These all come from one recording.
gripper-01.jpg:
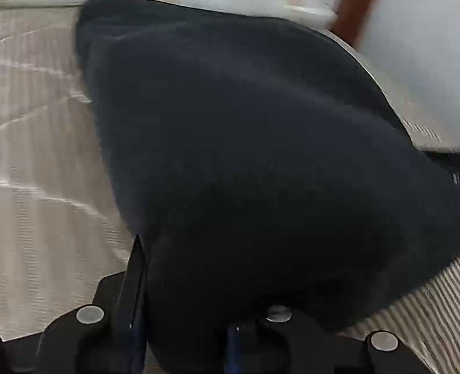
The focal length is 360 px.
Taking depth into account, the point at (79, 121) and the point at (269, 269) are 20.0 cm apart.
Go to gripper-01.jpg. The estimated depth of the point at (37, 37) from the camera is 30.9 cm.
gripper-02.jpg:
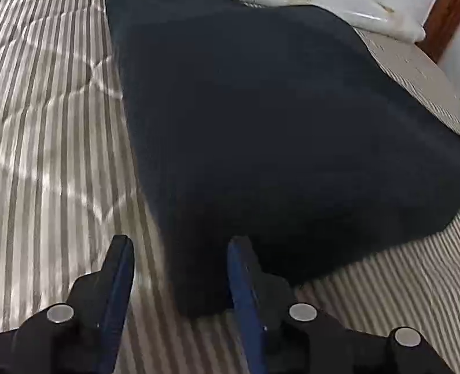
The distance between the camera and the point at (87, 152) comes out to 22.1 cm.
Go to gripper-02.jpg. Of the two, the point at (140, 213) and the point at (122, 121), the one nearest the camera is the point at (140, 213).
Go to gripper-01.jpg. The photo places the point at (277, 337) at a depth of 7.8 cm.
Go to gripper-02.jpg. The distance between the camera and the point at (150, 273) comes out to 18.5 cm.
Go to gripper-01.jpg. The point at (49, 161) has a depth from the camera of 20.6 cm.
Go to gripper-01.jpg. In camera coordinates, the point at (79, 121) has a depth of 24.1 cm.
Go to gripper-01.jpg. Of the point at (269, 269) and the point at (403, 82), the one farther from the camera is the point at (403, 82).
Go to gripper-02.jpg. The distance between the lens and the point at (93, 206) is 19.9 cm.
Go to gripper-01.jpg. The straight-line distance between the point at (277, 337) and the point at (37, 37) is 36.8 cm.
